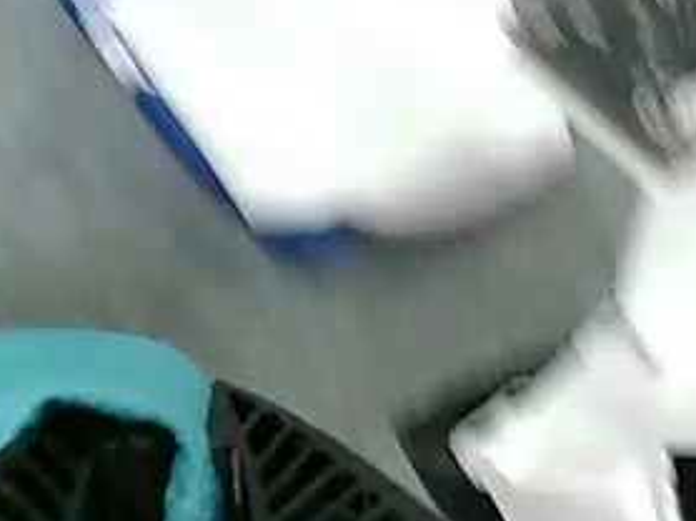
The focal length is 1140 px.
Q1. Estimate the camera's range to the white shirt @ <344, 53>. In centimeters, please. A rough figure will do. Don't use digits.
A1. forty-six centimetres

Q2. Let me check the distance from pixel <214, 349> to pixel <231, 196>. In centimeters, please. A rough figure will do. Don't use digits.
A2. six centimetres

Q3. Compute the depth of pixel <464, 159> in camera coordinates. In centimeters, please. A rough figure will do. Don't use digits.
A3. forty-four centimetres

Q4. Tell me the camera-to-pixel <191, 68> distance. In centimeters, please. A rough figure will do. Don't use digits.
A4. forty-three centimetres

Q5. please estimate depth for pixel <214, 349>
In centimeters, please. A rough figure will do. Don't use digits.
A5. forty-one centimetres

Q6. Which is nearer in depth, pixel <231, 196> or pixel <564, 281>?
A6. pixel <231, 196>

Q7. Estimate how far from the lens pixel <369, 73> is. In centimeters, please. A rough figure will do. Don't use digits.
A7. forty-five centimetres

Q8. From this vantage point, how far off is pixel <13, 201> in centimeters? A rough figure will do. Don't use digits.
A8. forty-two centimetres

